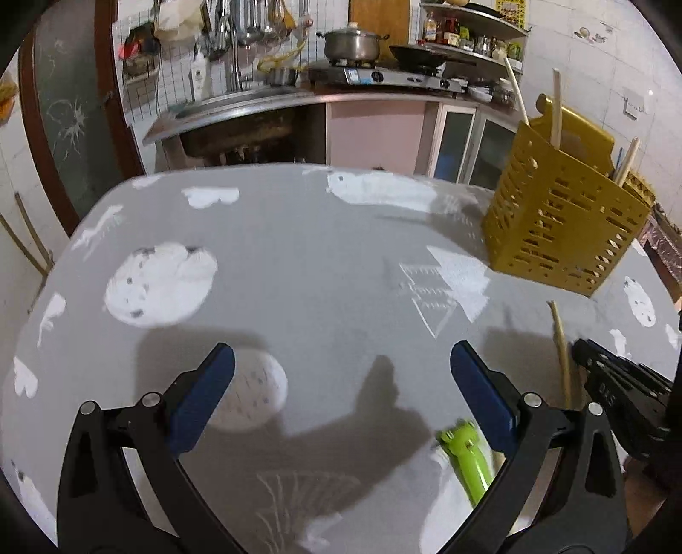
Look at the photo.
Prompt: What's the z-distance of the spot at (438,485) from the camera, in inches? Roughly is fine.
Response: Roughly 4 inches.

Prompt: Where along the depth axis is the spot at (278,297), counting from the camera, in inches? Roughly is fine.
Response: Roughly 7 inches.

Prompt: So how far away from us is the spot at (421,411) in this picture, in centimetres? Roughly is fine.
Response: Roughly 14 centimetres.

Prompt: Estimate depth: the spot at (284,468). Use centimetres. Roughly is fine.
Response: Roughly 11 centimetres.

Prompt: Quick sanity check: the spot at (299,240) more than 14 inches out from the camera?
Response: No.

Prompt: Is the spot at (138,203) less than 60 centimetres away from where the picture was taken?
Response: Yes.

